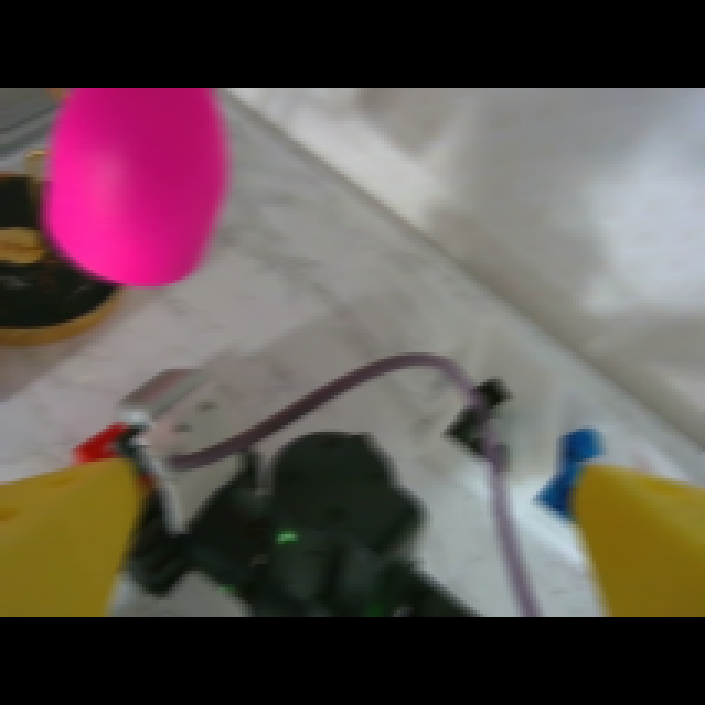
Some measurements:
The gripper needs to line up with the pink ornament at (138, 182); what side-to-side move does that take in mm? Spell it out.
ninety-nine millimetres left
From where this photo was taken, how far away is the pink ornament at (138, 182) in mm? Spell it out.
one hundred ninety-three millimetres
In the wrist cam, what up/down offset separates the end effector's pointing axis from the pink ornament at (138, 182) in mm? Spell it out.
forty-four millimetres up
